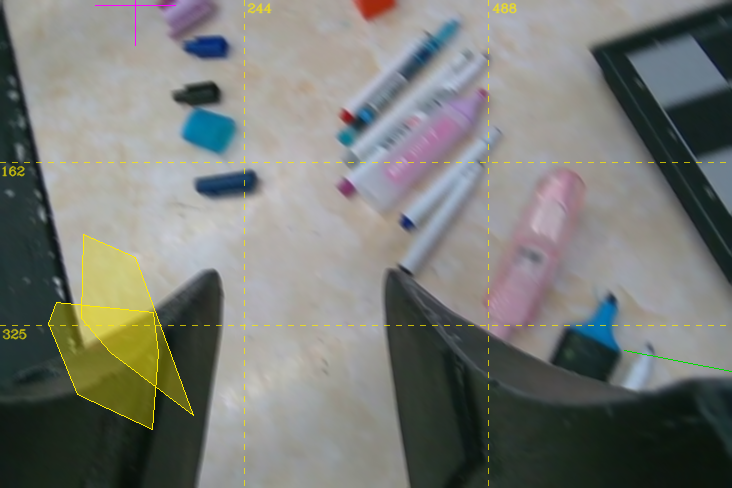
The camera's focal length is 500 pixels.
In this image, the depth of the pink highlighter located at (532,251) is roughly 263 mm.
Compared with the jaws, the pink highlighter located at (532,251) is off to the right.
